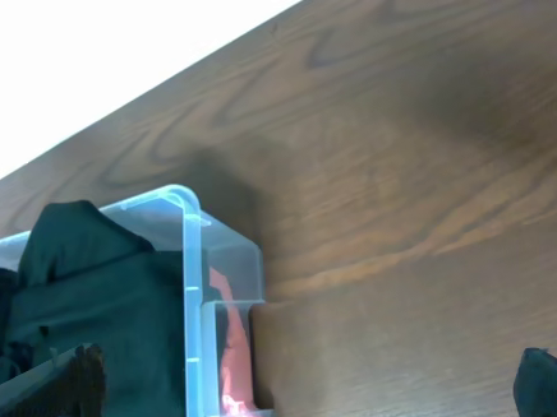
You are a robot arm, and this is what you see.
What's the left-right separation from the fingertips to the container at (162, 216)? Round it.
Answer:
It comes to 0.14 m to the left.
